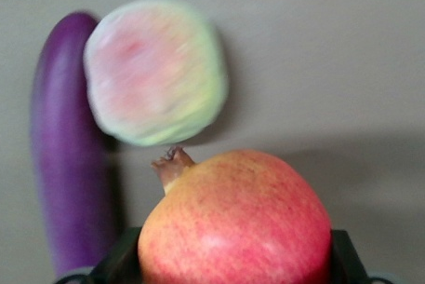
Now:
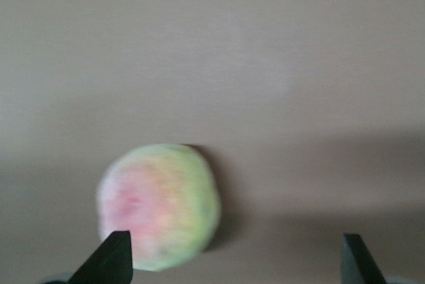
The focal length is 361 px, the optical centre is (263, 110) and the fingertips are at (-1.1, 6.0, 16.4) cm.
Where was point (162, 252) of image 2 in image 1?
[165, 109]
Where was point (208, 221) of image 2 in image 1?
[217, 86]
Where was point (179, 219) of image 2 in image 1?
[187, 71]
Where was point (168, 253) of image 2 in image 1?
[173, 111]
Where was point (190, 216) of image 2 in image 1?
[199, 70]
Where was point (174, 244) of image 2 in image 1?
[180, 100]
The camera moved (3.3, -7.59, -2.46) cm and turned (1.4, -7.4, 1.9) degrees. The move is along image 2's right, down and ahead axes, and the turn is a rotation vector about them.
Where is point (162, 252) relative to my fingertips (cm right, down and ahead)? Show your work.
Same point in image 1: (165, 109)
Lens distortion: small
Without the rotation = (165, 109) rotated by (-1.4, 7.4, -1.9) degrees = (214, 120)
Shift in y = 120 − 252 = -132 px
Pixels from centre = 120 − 110 = 10 px
Depth = (focal length × move down − pixels from centre × move ahead) / shift = (361 × (-7.59) − 10 × (-2.46)) / (-132) = (-2739.99 − (-24.6)) / (-132) = -2715.39 / (-132) = 20.6 cm
Right of the camera = (x − centre x) × depth / focal length = (162 − 263) × 20.6 / 361 = -5.8 cm
Down from the camera = (y − centre y) × depth / focal length = (252 − 110) × 20.6 / 361 = 8.1 cm
Offset = (right, down, depth) − fingertips = (-5.8, 8.1, 20.6) − (-1.1, 6.0, 16.4) = (-4.7, 2.1, 4.2) cm
Would the fingertips close on that exact spot? no
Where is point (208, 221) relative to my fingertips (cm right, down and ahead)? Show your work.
Same point in image 1: (217, 86)
Lens distortion: small
Without the rotation = (217, 86) rotated by (-1.4, 7.4, -1.9) degrees = (263, 96)
Shift in y = 96 − 221 = -125 px
Pixels from centre = 96 − 110 = -14 px
Depth = (focal length × move down − pixels from centre × move ahead) / shift = (361 × (-7.59) − (-14) × (-2.46)) / (-125) = (-2739.99 − 34.44) / (-125) = -2774.43 / (-125) = 22.2 cm
Right of the camera = (x − centre x) × depth / focal length = (208 − 263) × 22.2 / 361 = -3.4 cm
Down from the camera = (y − centre y) × depth / focal length = (221 − 110) × 22.2 / 361 = 6.8 cm
Offset = (right, down, depth) − fingertips = (-3.4, 6.8, 22.2) − (-1.1, 6.0, 16.4) = (-2.3, 0.8, 5.8) cm
Would the fingertips close on that exact spot? no
